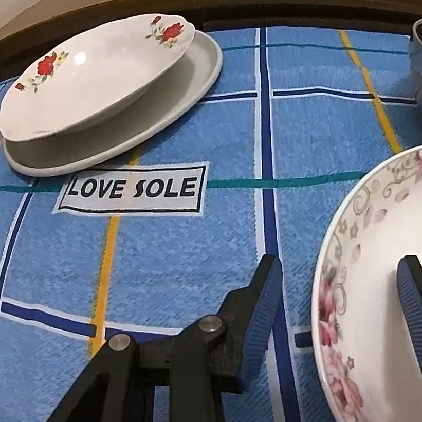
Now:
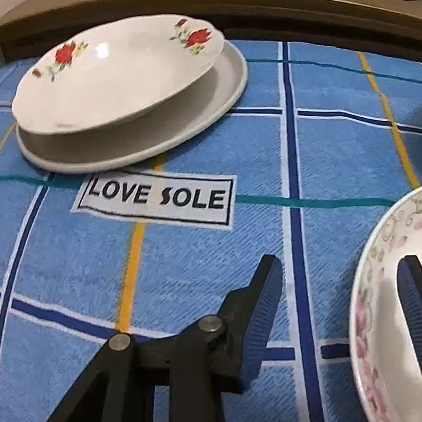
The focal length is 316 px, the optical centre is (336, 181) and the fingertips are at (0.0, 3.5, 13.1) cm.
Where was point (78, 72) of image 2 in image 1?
[58, 81]
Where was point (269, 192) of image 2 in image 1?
[242, 175]
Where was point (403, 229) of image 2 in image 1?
[380, 202]
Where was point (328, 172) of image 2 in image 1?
[303, 150]
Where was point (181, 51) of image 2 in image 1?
[156, 47]
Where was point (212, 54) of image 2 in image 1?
[182, 44]
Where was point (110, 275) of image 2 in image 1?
[87, 272]
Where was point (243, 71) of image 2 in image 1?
[218, 59]
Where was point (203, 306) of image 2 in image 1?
[175, 295]
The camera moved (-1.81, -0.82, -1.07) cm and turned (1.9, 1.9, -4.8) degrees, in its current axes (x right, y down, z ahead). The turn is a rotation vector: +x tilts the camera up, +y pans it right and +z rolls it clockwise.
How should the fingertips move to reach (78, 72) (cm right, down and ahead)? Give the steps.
Match in image 1: (58, 81)
Lens distortion: too large to triangulate
Estimated depth ≈ 19.1 cm
Right of the camera ≈ -22.2 cm
Down from the camera ≈ -9.4 cm
Offset = (right, down, depth) - fingertips = (-22.2, -9.4, 19.1) - (0.0, 3.5, 13.1) = (-22.2, -12.9, 6.0) cm
Between the fingers? no
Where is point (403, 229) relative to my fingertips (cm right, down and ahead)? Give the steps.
Match in image 1: (380, 202)
Lens distortion: small
Without the rotation = (380, 202) rotated by (-1.9, -1.9, 4.8) degrees = (367, 216)
Shift in x = 367 - 403 = -36 px
Pixels from centre = 367 - 336 = 31 px
Depth = (focal length × move right - pixels from centre × move ahead) / shift = (316 × (-1.81) - 31 × (-1.07)) / (-36) = (-571.96 - (-33.17)) / (-36) = -538.79 / (-36) = 15.0 cm
Right of the camera = (x - centre x) × depth / focal length = (403 - 336) × 15.0 / 316 = 3.2 cm
Down from the camera = (y - centre y) × depth / focal length = (229 - 181) × 15.0 / 316 = 2.3 cm
Offset = (right, down, depth) - fingertips = (3.2, 2.3, 15.0) - (0.0, 3.5, 13.1) = (3.2, -1.2, 1.9) cm
Between the fingers? no
